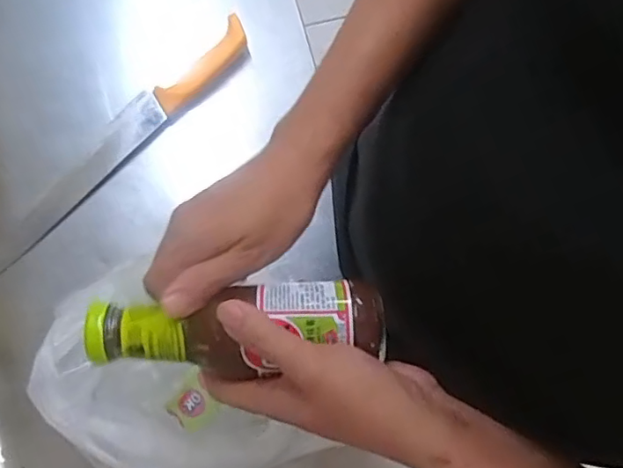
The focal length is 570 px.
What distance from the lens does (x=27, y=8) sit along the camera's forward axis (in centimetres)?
66.8

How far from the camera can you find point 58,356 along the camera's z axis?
1.549ft

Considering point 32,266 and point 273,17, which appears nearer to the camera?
point 32,266

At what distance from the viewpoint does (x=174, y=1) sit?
0.702 metres

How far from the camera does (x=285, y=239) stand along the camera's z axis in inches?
13.99

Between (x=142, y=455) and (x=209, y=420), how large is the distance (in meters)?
0.069

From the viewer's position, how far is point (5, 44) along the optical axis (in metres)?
0.656

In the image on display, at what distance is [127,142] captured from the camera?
2.111 feet

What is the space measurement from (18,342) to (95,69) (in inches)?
13.17

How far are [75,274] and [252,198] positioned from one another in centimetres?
35.4

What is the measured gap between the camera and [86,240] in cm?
63.0

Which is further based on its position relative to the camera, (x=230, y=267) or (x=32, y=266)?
(x=32, y=266)

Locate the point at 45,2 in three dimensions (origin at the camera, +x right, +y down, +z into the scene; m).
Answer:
(-0.328, -0.284, 0.672)

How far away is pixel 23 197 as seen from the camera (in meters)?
0.623

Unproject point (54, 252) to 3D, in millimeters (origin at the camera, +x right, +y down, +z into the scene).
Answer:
(-291, 22, 617)

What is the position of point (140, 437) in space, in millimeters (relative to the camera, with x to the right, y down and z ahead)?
(-143, 168, 457)

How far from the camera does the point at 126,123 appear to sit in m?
0.652

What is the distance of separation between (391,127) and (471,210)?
0.081 meters

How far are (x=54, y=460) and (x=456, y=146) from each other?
514 mm

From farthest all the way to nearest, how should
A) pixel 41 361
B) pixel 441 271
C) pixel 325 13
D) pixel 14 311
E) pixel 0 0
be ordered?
pixel 325 13
pixel 0 0
pixel 14 311
pixel 41 361
pixel 441 271

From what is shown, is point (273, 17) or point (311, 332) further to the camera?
point (273, 17)

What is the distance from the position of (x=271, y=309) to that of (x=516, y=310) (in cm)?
16.2

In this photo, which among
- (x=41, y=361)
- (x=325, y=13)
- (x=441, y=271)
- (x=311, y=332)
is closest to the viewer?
(x=311, y=332)
